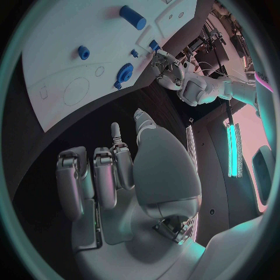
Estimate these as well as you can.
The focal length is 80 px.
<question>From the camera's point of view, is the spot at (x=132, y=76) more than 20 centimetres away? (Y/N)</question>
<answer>Y</answer>
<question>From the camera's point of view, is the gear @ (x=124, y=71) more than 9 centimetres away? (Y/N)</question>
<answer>Y</answer>
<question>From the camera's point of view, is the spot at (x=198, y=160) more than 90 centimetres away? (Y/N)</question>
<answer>Y</answer>
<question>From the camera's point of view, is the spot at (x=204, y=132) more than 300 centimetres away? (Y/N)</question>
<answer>N</answer>
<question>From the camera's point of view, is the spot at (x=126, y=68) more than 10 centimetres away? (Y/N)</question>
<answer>Y</answer>
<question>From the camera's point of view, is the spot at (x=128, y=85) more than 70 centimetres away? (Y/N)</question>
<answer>N</answer>
